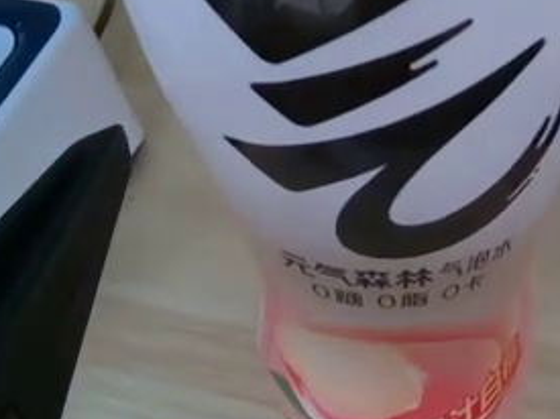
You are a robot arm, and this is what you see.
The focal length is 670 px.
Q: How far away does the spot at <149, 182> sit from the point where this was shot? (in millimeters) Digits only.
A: 261
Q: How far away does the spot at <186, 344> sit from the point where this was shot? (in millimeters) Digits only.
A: 216
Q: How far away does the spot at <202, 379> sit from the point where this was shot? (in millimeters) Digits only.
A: 208
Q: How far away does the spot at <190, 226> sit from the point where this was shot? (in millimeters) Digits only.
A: 244
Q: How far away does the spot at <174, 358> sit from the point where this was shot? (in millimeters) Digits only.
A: 214
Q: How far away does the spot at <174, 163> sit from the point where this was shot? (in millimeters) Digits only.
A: 264
